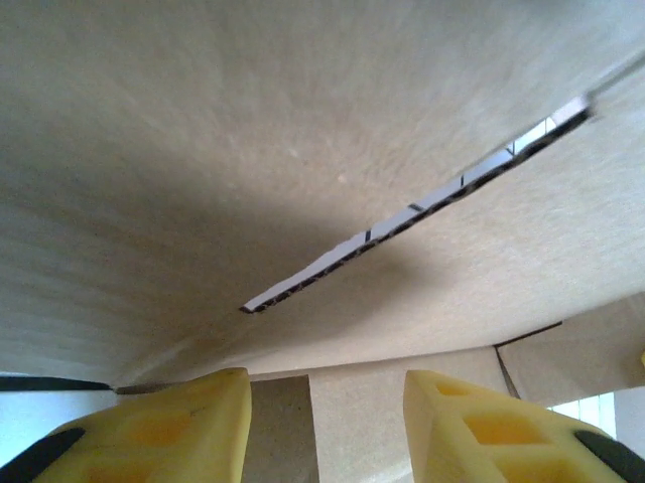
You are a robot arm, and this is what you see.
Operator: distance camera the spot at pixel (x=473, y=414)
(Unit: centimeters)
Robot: roughly 7.1 centimeters
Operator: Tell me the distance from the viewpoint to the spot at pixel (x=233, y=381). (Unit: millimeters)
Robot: roughly 83 millimeters
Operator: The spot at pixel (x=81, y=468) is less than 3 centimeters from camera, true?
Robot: no
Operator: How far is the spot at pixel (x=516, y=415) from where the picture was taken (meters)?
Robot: roughly 0.071 meters
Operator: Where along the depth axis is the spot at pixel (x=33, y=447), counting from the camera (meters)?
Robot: roughly 0.060 meters
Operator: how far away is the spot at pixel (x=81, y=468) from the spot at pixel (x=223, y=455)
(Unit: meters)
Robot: roughly 0.024 meters
